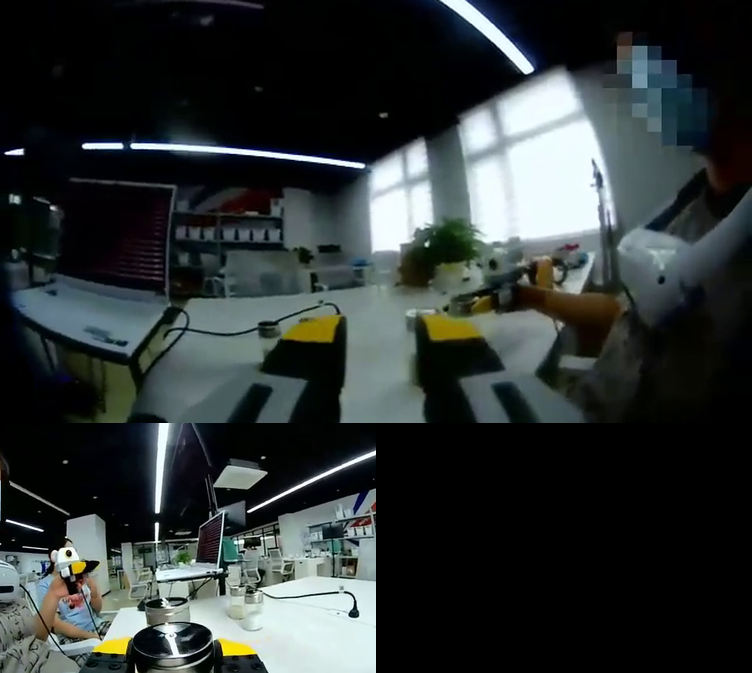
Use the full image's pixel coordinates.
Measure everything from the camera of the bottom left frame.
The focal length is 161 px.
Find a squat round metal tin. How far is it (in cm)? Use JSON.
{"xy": [167, 610], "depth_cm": 17.4}
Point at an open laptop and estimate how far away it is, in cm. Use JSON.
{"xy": [201, 554], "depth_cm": 84.7}
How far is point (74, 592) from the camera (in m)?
0.418
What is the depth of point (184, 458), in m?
0.677
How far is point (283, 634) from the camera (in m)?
0.261
